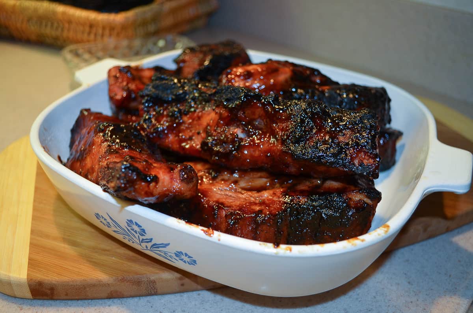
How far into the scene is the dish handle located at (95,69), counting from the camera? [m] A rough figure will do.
Approx. 0.57 m
